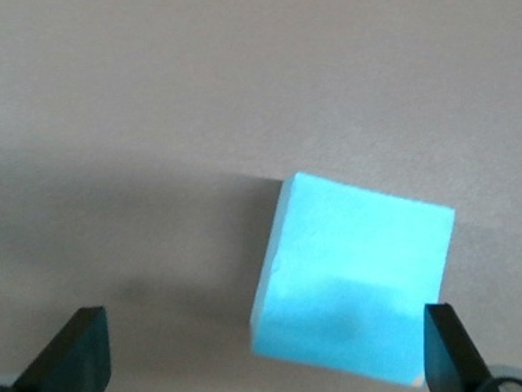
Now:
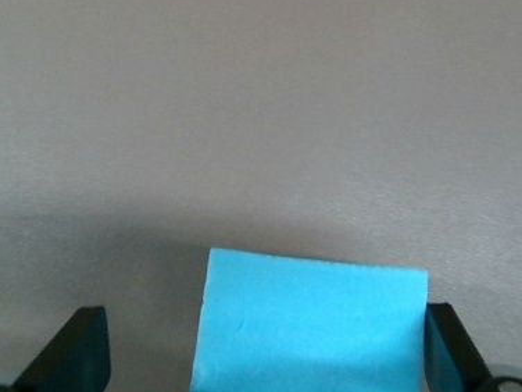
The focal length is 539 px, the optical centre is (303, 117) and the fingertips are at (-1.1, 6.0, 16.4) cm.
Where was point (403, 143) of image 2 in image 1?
[398, 98]
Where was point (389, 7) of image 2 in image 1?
out of view
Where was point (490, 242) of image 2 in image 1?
[466, 178]
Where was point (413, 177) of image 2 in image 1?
[405, 125]
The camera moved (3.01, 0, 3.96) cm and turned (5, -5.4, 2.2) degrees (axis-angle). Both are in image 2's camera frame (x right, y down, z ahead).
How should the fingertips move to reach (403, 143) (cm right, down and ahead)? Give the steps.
Match in image 1: (398, 98)
Lens distortion: small
Without the rotation = (398, 98) rotated by (-5, 5.4, -2.2) degrees = (452, 140)
Shift in x = 452 − 403 = 49 px
Pixels from centre = 452 − 303 = 149 px
Depth = (focal length × move right − pixels from centre × move ahead) ÷ shift = (539 × 3.01 − 149 × 3.96) ÷ 49 = (1622.39 − 590.04) ÷ 49 = 1032.35 ÷ 49 = 21.1 cm
Right of the camera = (x − centre x) × depth ÷ focal length = (403 − 303) × 21.1 ÷ 539 = 3.9 cm
Down from the camera = (y − centre y) × depth ÷ focal length = (143 − 117) × 21.1 ÷ 539 = 1.0 cm
From the fingertips = (right, down, depth) − fingertips = (3.9, 1.0, 21.1) − (-1.1, 6.0, 16.4) = (5.0, -5.0, 4.7) cm
Is that point where the fingertips would close? no
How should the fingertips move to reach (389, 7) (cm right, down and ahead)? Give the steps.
Match in image 1: out of view, so can't triangulate
Estimated depth ≈ 22.3 cm
Right of the camera = (x − centre x) × depth ÷ focal length = (389 − 303) × 22.3 ÷ 539 = 3.6 cm
Down from the camera = (y − centre y) × depth ÷ focal length = (7 − 117) × 22.3 ÷ 539 = -4.6 cm
From the fingertips = (right, down, depth) − fingertips = (3.6, -4.6, 22.3) − (-1.1, 6.0, 16.4) = (4.7, -10.6, 5.9) cm
Is that point where the fingertips would close? no
